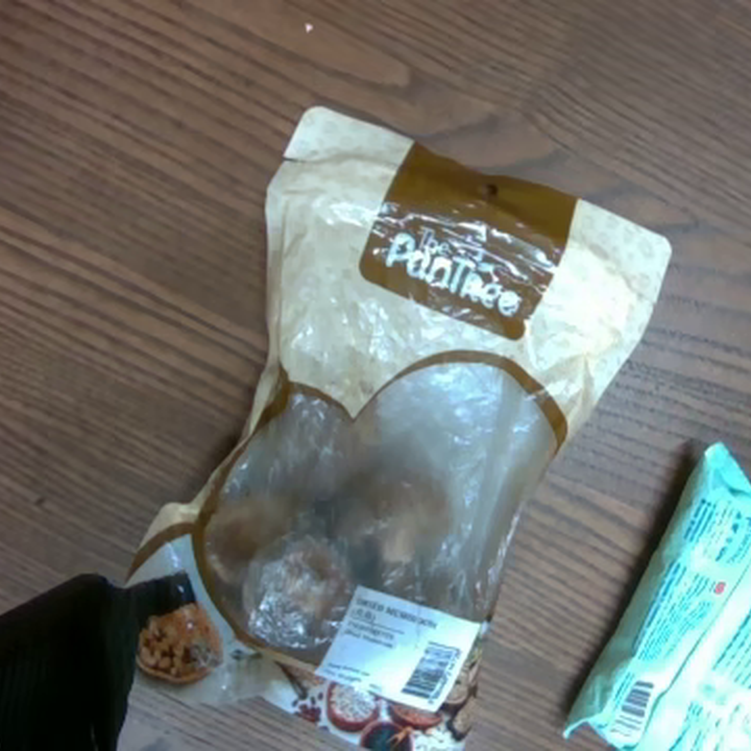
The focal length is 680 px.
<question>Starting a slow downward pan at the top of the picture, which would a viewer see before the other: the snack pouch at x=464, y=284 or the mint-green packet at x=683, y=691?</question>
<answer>The snack pouch.</answer>
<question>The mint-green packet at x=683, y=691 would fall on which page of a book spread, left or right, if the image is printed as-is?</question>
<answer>Right.</answer>
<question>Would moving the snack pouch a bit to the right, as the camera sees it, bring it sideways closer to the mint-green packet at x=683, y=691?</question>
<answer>Yes.</answer>
